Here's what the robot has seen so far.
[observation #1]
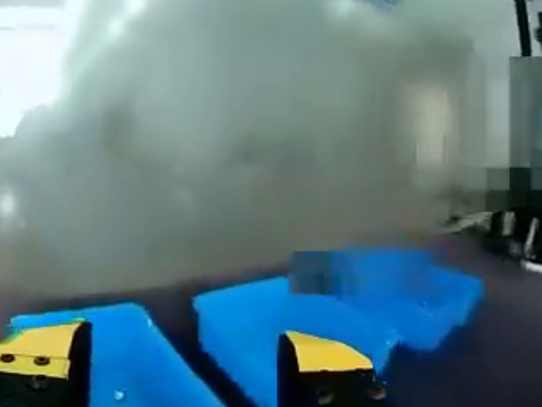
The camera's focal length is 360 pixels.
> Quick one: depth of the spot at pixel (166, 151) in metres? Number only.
0.463
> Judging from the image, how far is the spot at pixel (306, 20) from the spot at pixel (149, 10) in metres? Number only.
0.278
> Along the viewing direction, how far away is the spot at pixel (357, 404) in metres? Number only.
0.073
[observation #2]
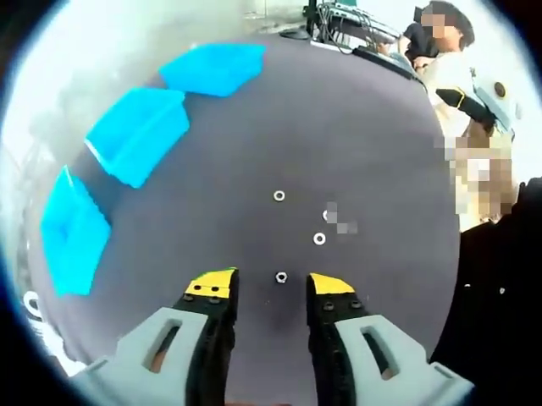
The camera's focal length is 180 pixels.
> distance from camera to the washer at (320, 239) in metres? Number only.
0.147
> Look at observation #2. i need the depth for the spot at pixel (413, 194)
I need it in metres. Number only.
0.169
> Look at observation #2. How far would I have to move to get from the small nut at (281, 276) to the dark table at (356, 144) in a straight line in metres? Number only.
0.170
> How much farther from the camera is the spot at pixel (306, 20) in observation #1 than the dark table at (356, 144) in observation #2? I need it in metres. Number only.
0.368
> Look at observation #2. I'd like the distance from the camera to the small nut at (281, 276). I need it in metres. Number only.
0.133
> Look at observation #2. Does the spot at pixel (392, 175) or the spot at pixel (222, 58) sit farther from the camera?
spot at pixel (222, 58)
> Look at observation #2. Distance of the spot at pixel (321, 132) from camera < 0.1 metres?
no
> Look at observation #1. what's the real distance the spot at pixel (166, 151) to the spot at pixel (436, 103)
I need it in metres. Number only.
0.738
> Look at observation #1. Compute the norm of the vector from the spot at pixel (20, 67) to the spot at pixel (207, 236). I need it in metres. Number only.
0.349
